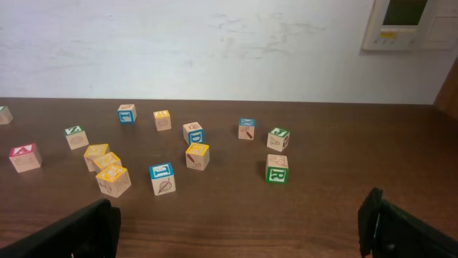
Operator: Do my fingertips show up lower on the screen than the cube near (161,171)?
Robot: Yes.
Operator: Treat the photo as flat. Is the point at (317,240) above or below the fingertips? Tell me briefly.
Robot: In the photo, the point at (317,240) is below the fingertips.
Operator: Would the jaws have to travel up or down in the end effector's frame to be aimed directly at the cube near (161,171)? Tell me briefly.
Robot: The gripper should go down.
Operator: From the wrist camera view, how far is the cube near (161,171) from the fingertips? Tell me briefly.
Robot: 9.8 in from the fingertips.
